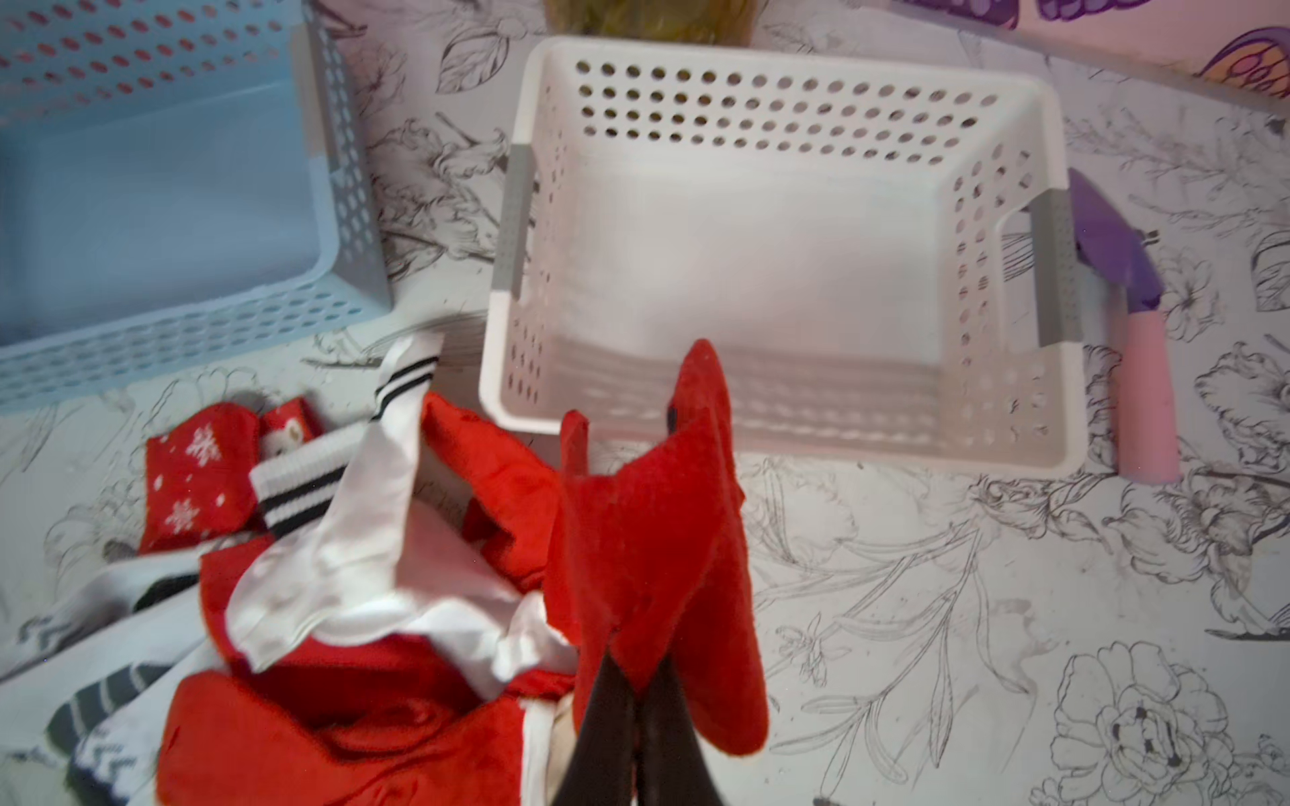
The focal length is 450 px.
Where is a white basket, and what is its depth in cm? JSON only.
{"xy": [772, 205], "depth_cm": 32.6}
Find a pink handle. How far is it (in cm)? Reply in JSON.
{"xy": [1149, 421], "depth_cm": 27.9}
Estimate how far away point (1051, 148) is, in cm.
24.5
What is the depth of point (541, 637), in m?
0.248
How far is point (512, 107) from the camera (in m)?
0.341
